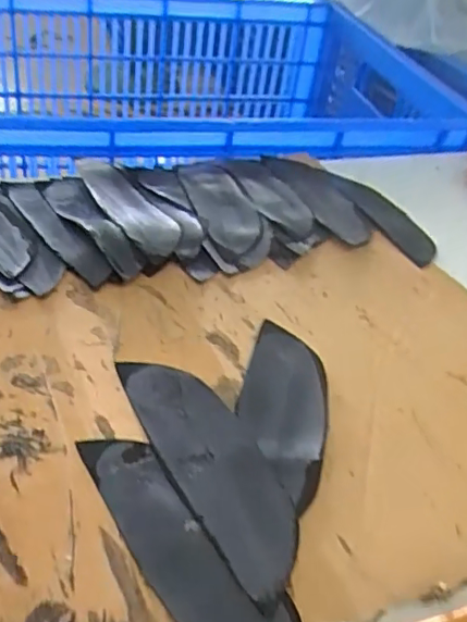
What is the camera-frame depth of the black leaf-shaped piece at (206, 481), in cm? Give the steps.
Edges: (123, 363), (280, 598)
Actual span across the view ≈ 14.4 cm
Apparent span = √((280 - 123)² + (598 - 363)²) = 283 px
Focal length ≈ 620 px
Distance = focal length · actual span / apparent span = 620 · 14.4 / 283 = 31.5 cm
